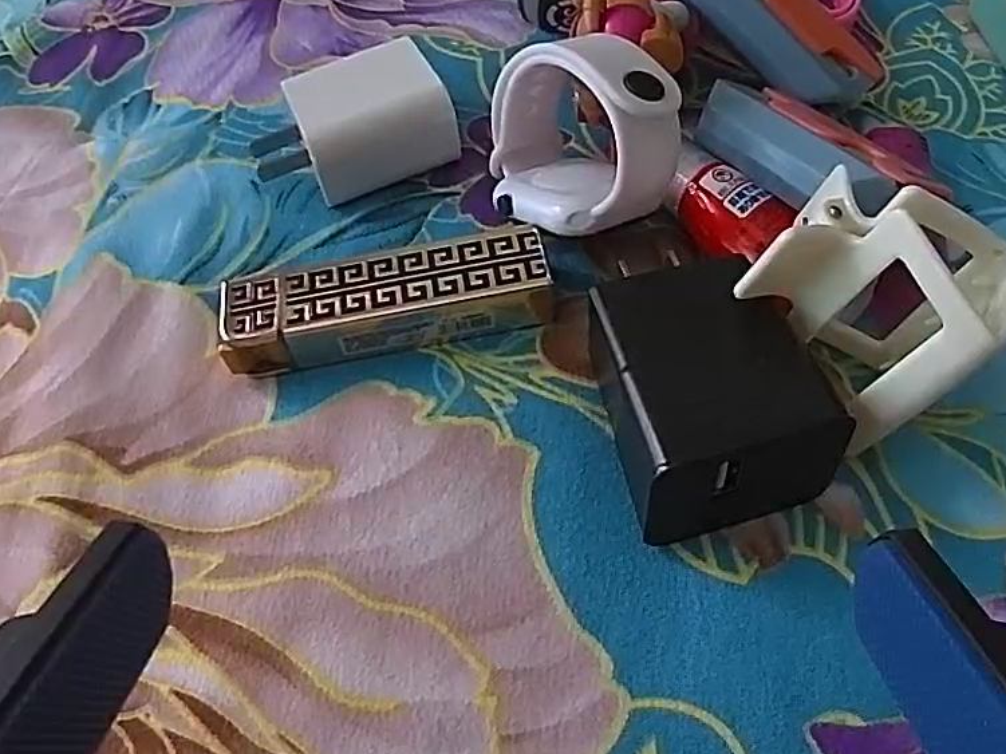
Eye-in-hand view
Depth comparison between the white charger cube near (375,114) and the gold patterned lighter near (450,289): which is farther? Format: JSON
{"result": "white charger cube"}
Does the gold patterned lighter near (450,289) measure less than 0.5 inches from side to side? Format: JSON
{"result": false}
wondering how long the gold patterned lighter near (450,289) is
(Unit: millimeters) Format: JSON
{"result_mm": 79}
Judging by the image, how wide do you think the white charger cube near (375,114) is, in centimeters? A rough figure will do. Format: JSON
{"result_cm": 4}
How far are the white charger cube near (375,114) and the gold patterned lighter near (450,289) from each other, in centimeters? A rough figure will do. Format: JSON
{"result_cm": 6}
